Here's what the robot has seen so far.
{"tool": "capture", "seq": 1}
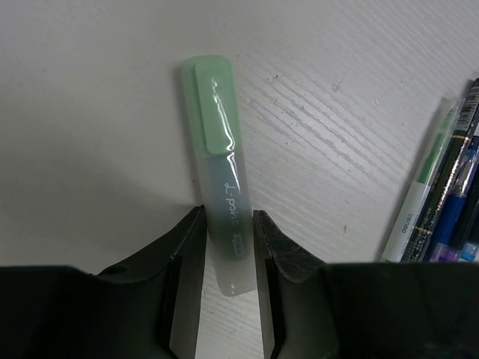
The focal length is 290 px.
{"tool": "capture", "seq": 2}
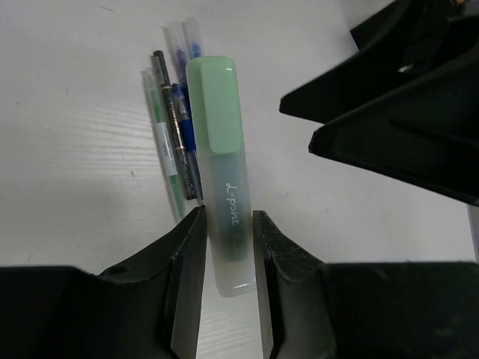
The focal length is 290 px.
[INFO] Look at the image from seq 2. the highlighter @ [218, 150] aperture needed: 2.3 cm
